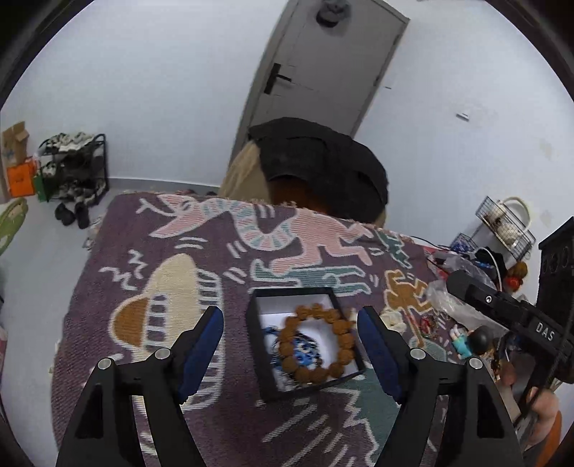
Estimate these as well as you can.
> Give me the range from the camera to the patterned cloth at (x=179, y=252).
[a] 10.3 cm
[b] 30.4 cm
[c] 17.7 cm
b
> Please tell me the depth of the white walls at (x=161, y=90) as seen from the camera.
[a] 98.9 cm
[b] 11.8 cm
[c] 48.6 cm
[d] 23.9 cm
a
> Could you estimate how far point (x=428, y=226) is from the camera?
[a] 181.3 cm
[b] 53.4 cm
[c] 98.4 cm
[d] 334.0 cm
c
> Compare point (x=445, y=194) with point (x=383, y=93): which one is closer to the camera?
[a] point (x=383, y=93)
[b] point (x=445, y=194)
b
